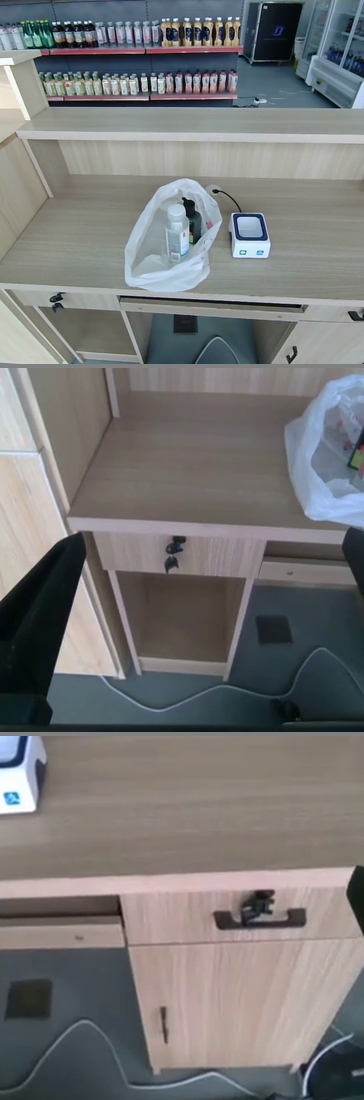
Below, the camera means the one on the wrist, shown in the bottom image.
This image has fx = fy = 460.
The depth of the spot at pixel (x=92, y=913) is 22.2 in.
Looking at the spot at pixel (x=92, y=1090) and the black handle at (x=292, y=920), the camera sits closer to the black handle at (x=292, y=920).
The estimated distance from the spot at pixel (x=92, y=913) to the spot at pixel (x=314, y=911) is 10.6 in.
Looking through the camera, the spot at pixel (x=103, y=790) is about 22.2 in away.
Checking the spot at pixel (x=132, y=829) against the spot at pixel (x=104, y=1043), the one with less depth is the spot at pixel (x=132, y=829).
